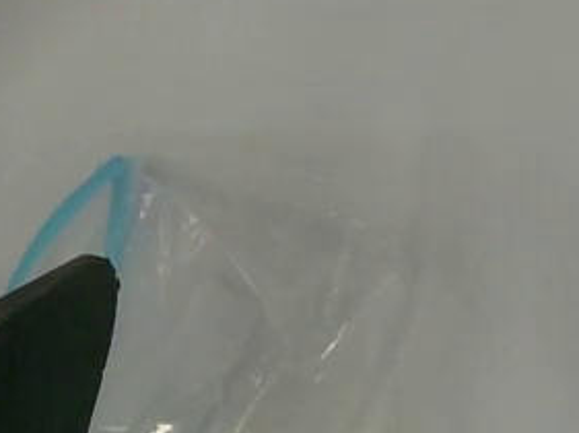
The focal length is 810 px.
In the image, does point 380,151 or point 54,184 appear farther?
point 54,184

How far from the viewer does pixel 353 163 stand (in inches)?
17.40

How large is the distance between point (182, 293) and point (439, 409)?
0.15 metres

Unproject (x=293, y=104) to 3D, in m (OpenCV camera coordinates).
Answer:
(0.003, -0.065, 0.461)

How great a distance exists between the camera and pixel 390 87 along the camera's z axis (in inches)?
17.74

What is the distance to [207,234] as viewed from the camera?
0.45 meters

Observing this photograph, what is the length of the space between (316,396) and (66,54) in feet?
0.86

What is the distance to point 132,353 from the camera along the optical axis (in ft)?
1.44

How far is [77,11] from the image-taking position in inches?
20.30

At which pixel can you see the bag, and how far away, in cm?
(355, 271), 42.4 cm

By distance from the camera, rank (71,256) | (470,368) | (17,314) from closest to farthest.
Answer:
(17,314) < (470,368) < (71,256)

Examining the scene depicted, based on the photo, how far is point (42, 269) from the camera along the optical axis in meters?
0.47

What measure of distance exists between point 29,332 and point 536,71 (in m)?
0.37

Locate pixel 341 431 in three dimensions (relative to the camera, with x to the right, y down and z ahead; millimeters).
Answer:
(26, 105, 402)

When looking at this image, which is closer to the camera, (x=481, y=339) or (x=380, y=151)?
(x=481, y=339)

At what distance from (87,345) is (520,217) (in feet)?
1.02

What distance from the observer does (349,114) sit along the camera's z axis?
1.480ft

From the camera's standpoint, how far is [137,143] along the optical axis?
0.48 metres
